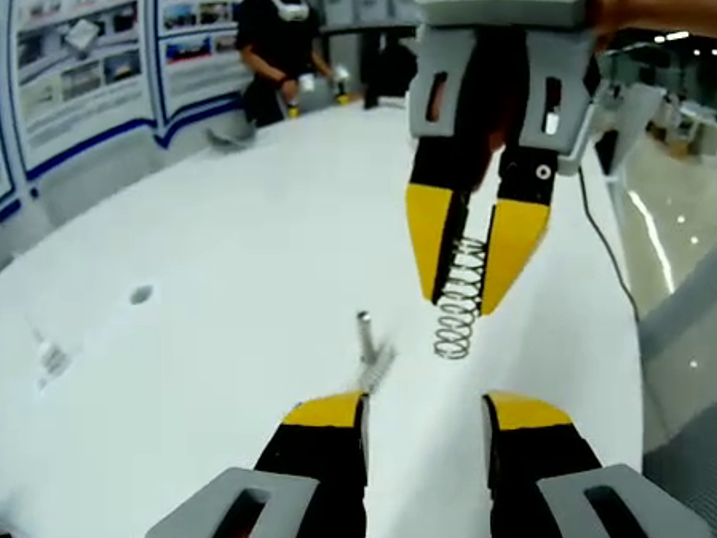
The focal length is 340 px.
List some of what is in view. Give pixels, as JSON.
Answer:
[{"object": "small coiled steel spring", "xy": [457, 302]}]

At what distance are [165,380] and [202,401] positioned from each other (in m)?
0.056

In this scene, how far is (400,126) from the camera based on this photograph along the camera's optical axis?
1047mm

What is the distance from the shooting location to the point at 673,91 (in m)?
3.217

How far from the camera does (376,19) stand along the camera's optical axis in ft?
6.728

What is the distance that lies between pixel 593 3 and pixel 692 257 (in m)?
2.635

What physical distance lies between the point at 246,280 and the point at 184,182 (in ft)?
1.690

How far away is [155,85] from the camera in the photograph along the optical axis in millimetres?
1636

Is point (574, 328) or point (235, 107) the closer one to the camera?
point (574, 328)

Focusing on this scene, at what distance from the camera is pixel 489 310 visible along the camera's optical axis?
123 mm

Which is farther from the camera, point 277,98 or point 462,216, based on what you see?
point 277,98

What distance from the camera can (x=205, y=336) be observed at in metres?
0.350

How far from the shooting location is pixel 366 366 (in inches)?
12.10

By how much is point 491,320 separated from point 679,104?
243.49 inches

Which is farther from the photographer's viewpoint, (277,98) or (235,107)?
(235,107)

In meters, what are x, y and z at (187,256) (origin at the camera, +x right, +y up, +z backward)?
(-0.271, 0.014, -0.486)

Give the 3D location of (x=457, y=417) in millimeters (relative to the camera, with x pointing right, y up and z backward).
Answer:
(76, -124, -252)

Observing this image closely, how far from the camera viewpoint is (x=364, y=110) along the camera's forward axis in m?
1.343
